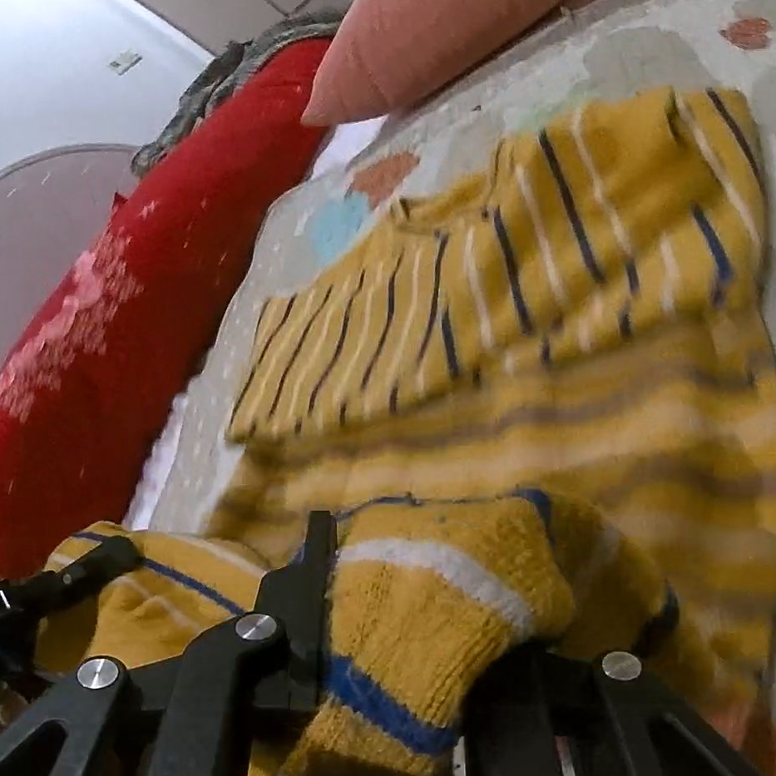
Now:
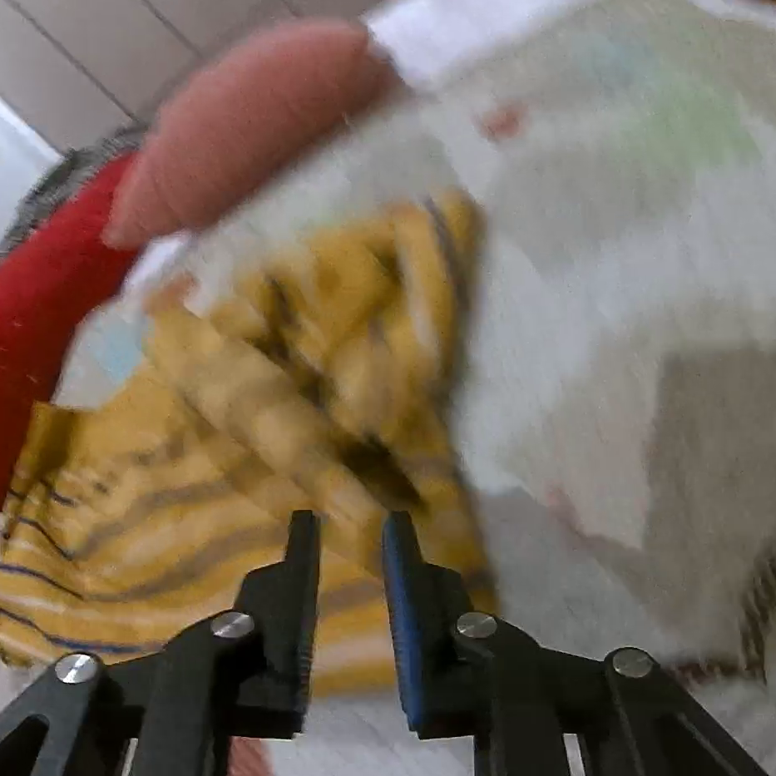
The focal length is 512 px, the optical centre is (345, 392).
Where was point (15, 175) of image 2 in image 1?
[164, 73]
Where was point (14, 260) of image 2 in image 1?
[192, 142]
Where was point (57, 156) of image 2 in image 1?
[210, 52]
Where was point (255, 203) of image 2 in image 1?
[473, 85]
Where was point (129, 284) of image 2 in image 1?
[326, 165]
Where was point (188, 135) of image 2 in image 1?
[393, 16]
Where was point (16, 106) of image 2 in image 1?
[160, 10]
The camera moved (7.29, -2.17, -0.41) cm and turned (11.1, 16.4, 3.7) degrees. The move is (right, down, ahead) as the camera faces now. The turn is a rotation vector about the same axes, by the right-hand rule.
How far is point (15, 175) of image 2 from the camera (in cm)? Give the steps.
Match in image 1: (164, 73)
Lens distortion: too large to triangulate
Estimated depth ≈ 180.0 cm
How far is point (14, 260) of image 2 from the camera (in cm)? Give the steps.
Match in image 1: (192, 142)
Lens distortion: too large to triangulate
Estimated depth ≈ 70.4 cm
